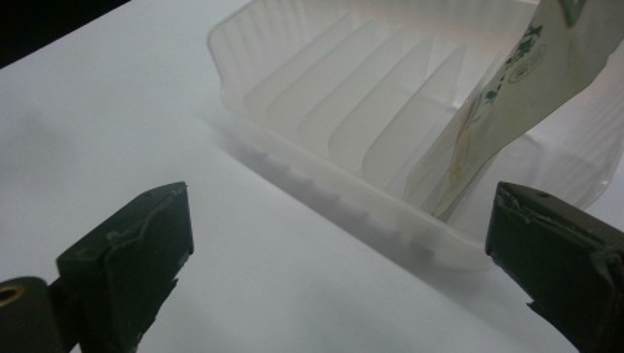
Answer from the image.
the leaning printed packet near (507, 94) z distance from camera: 12.8 cm
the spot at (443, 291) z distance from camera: 19.2 cm
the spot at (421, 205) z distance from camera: 19.0 cm
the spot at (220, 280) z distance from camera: 21.5 cm
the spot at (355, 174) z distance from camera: 18.8 cm
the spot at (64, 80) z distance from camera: 38.2 cm
